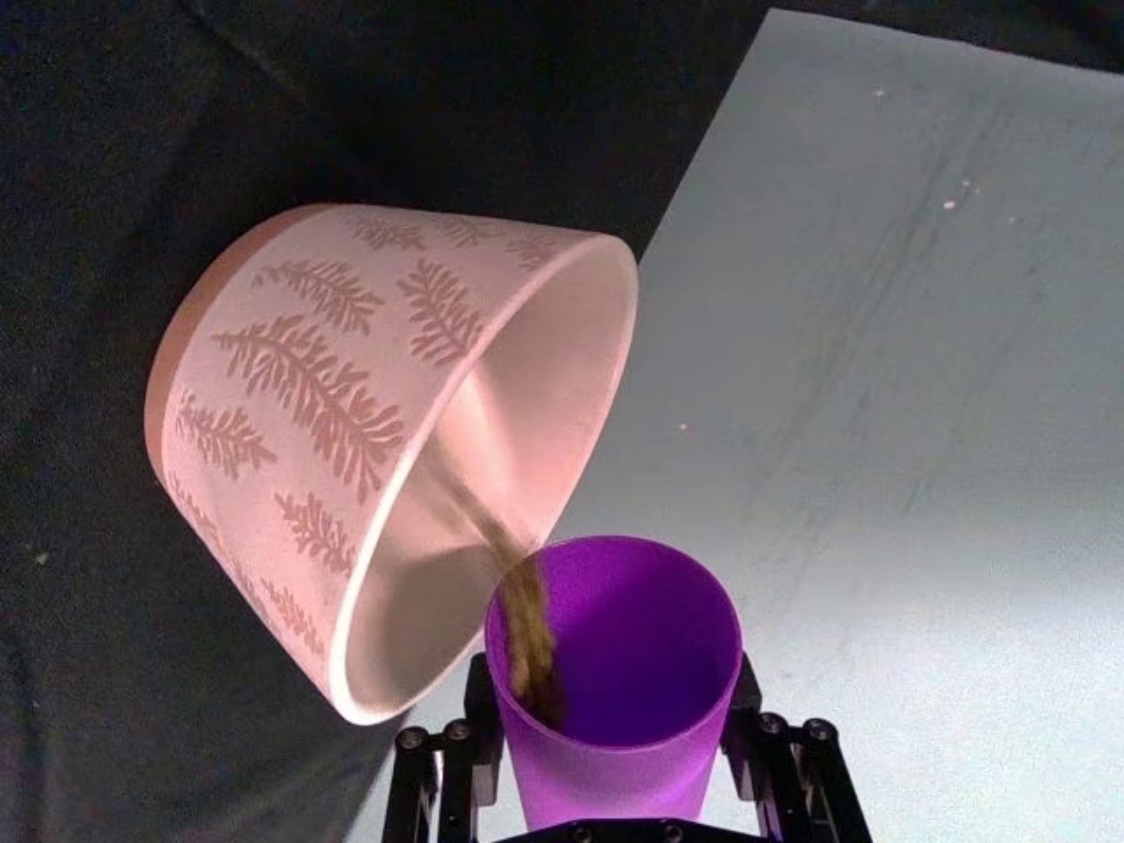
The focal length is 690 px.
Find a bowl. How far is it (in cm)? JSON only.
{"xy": [299, 387], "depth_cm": 13.2}
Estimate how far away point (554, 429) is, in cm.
23.7
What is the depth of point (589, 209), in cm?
34.4
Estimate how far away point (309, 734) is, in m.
0.333
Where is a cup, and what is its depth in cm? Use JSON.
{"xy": [615, 685], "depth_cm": 16.9}
